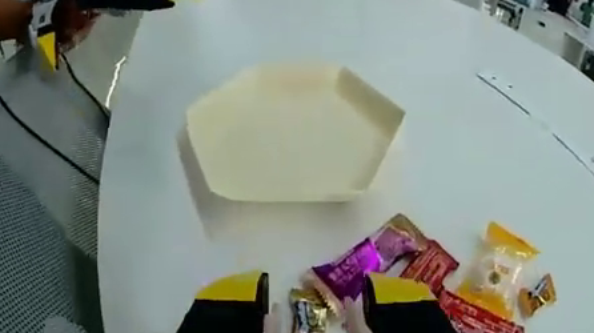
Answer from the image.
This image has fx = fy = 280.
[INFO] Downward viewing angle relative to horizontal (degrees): 47
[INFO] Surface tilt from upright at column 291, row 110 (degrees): 89
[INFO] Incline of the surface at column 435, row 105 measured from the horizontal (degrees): 0
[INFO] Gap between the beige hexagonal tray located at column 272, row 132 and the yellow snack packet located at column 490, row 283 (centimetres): 10
